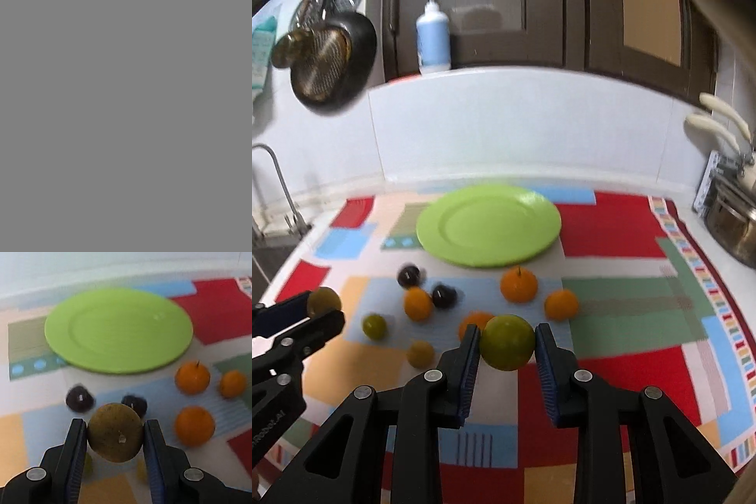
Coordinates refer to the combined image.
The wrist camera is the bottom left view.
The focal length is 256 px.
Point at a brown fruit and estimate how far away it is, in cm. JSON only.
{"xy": [115, 432], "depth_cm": 11.1}
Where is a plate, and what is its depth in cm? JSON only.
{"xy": [117, 330], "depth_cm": 38.4}
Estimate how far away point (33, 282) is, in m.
0.416
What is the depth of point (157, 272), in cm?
47.0
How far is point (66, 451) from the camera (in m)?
0.089
